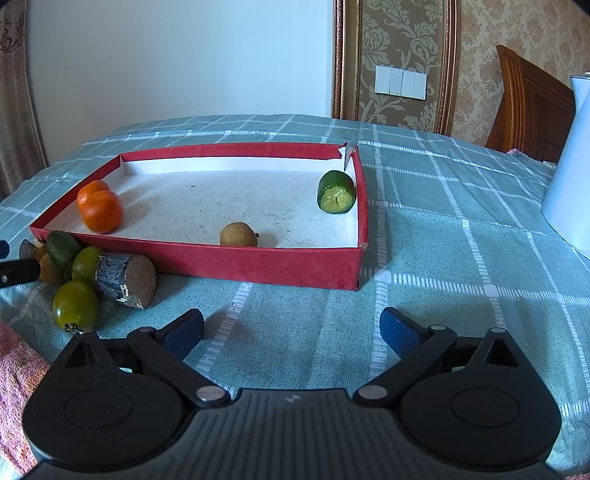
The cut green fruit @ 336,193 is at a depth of 8.9 in.
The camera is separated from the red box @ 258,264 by 6.5 in.
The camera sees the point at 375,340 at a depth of 5.7 in.
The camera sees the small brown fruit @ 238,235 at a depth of 7.2 in.
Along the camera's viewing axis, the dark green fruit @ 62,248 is 6.0 in out.
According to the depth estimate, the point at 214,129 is 19.6 in from the camera.
